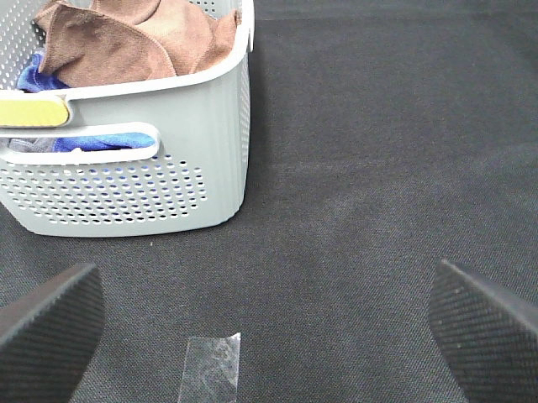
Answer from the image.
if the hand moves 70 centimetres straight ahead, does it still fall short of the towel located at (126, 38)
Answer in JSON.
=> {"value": false}
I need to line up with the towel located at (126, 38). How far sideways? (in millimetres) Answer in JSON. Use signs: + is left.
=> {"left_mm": 148}
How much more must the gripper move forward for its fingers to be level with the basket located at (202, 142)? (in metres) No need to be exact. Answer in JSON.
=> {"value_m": 0.21}
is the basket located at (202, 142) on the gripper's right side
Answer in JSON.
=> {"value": false}
